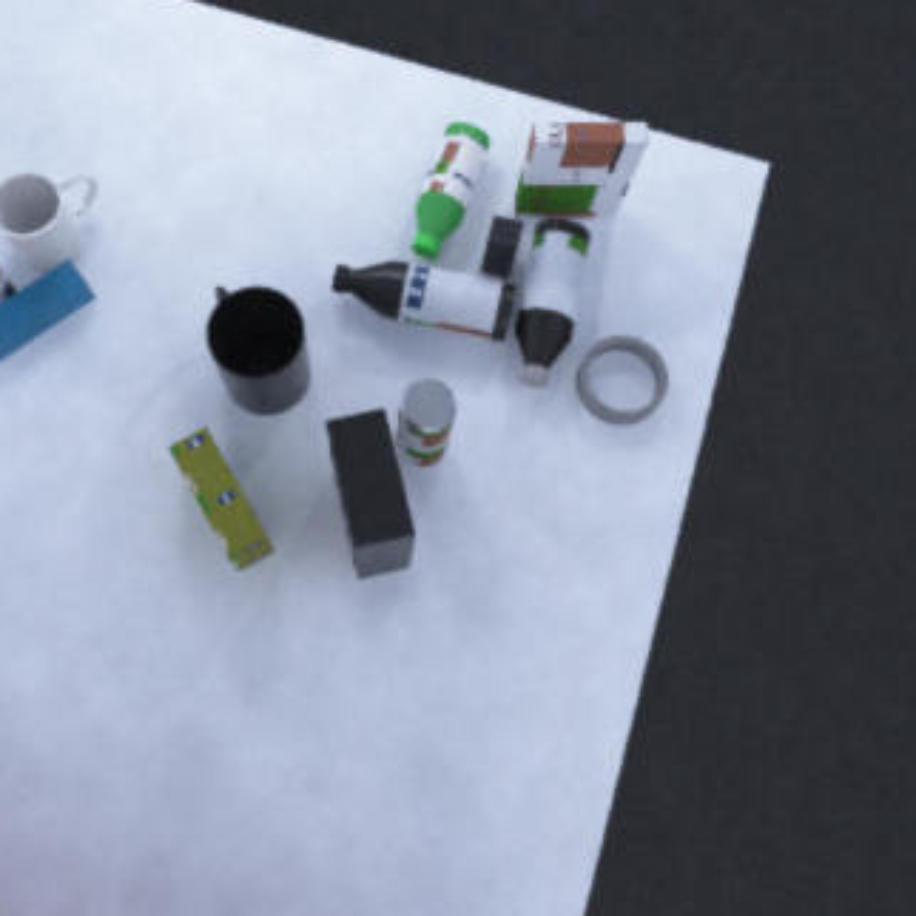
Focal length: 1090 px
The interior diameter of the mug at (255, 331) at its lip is 91 millimetres.
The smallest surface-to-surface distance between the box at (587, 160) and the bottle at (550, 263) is 26 millimetres.
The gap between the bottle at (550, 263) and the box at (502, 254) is 14 millimetres.
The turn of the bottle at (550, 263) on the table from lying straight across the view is 78°.
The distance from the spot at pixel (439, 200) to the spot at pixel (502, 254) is 91 millimetres.
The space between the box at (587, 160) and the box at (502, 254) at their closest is 44 millimetres.
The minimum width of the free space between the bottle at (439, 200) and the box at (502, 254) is 34 millimetres.
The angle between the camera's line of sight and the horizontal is 75°.
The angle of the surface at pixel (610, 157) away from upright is 1°.
